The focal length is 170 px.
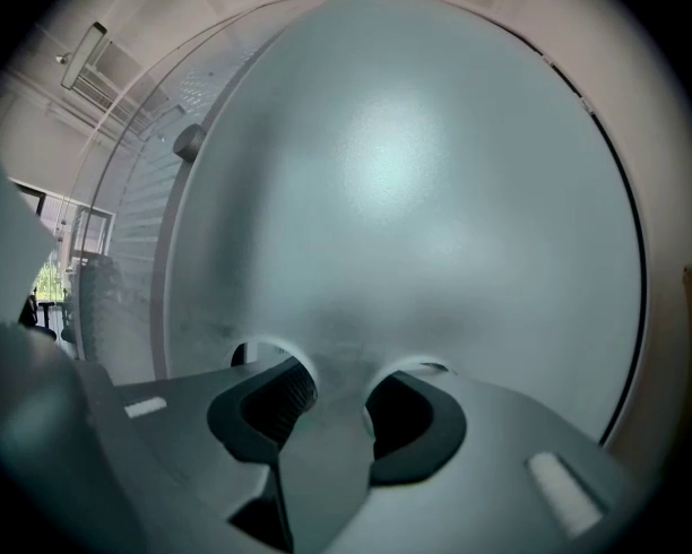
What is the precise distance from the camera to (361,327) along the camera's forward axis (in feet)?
0.339

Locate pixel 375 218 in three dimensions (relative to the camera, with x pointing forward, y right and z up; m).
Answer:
(0.102, 0.019, 0.036)

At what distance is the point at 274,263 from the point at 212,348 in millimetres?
86

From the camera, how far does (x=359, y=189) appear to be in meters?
0.101

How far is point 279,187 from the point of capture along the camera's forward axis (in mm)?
101

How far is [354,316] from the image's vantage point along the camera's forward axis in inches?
4.07

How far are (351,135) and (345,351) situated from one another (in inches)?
5.81

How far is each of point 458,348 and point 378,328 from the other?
0.063m

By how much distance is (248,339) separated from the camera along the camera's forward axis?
0.344ft

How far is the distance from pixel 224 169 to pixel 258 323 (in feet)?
0.387

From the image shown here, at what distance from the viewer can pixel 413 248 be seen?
10.2cm

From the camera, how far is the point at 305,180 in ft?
0.331

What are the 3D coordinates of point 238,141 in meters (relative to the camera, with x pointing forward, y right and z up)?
(0.097, -0.084, 0.105)

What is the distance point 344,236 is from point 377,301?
44mm

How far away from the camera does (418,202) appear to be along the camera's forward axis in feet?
0.332

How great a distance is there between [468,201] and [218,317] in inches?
7.79

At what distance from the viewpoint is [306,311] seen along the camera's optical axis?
10.4 centimetres

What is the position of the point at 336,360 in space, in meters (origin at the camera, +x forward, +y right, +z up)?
(0.103, -0.006, -0.053)
